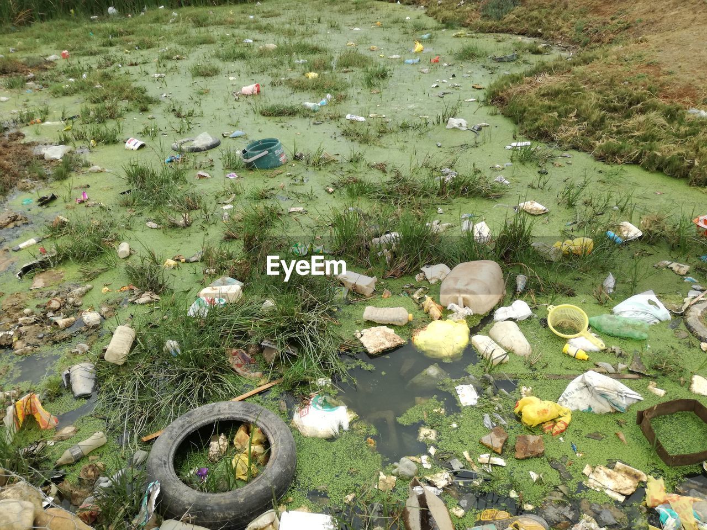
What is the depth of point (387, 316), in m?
2.695
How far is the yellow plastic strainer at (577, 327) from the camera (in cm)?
261.5
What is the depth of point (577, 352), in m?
2.435
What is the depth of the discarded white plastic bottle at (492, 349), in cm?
247.3
